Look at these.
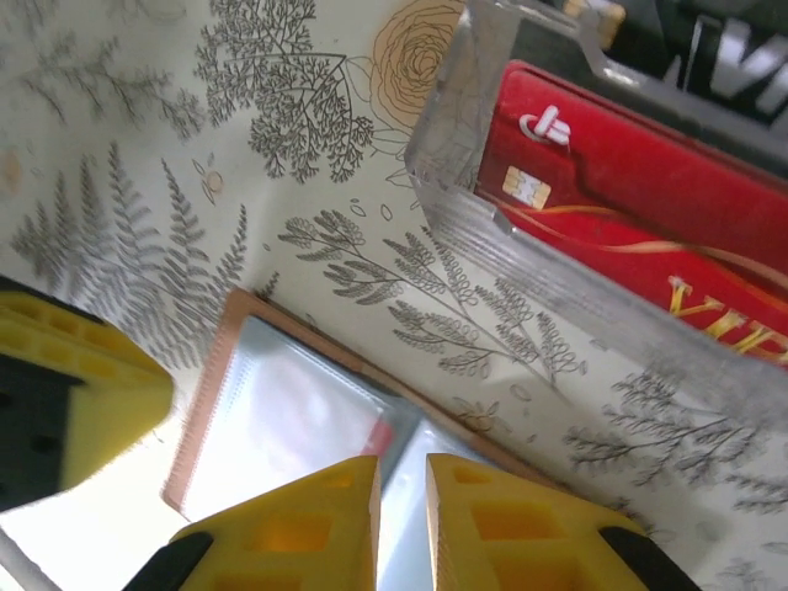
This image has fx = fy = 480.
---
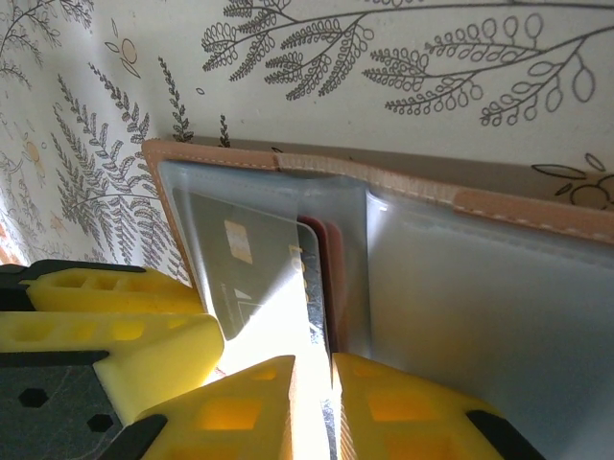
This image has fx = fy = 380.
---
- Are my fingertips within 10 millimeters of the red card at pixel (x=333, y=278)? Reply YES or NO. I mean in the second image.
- NO
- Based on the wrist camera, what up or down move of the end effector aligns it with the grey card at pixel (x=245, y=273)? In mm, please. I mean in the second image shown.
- 16 millimeters up
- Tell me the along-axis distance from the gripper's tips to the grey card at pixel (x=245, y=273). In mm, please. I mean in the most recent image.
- about 21 millimeters
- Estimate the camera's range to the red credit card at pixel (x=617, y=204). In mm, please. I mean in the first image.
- about 98 millimeters
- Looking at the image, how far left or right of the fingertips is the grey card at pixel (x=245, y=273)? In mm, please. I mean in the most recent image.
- 19 millimeters to the left
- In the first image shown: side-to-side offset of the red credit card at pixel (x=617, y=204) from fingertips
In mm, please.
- 44 millimeters to the right
